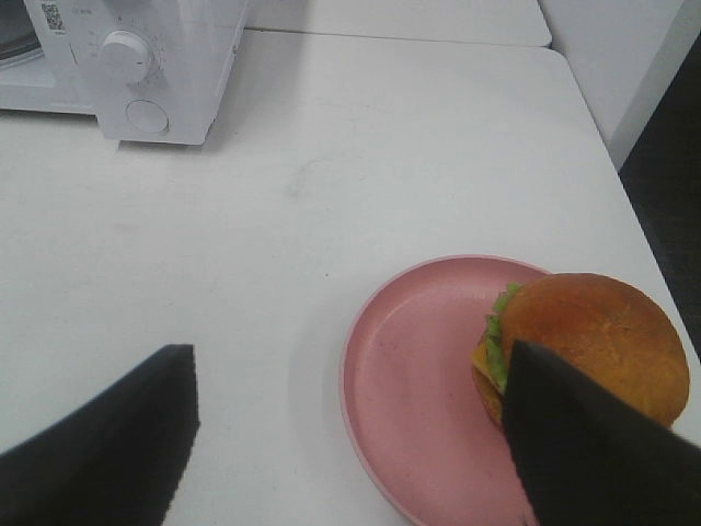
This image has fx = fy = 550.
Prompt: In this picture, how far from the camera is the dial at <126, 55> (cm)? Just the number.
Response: 42.5

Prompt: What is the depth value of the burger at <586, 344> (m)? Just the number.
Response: 0.269

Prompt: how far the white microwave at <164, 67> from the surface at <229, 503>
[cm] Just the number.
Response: 33.3

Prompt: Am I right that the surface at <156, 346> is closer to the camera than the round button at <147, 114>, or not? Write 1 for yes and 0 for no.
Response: 1

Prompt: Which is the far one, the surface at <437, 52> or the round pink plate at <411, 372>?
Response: surface at <437, 52>

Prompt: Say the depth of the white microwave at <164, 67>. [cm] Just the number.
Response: 45.1

